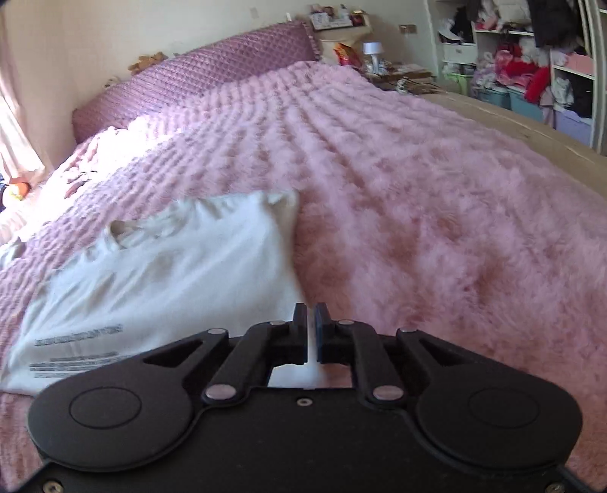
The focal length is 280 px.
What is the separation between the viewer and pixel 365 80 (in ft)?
3.727

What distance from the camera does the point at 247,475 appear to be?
0.035 m

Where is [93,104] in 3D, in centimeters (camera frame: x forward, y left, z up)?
(156.1, 167.7, 110.2)

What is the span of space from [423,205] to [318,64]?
1548mm

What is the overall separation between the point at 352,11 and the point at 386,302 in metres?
2.383

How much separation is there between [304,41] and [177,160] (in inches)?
59.79

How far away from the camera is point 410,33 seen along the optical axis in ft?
5.956

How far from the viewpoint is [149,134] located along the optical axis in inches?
53.74

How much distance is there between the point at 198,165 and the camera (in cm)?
59.2

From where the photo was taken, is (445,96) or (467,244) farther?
(445,96)

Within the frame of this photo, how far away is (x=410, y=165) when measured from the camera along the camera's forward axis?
0.336 meters

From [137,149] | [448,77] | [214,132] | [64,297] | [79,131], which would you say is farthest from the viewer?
[448,77]

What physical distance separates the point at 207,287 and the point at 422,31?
2.714m

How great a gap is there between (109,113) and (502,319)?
2414mm

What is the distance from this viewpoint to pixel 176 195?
48.6 centimetres

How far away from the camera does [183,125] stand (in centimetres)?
136.8

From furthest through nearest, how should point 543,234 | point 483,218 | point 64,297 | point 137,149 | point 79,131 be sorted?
point 79,131 → point 137,149 → point 64,297 → point 483,218 → point 543,234

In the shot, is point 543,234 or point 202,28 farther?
point 202,28

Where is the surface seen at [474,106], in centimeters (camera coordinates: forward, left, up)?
(80.7, -62.0, 50.3)

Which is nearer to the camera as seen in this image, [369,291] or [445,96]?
[369,291]

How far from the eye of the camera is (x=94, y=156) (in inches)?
52.89

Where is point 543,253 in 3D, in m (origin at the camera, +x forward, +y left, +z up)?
(0.174, -0.200, -0.008)

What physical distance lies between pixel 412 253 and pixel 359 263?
1.80 inches
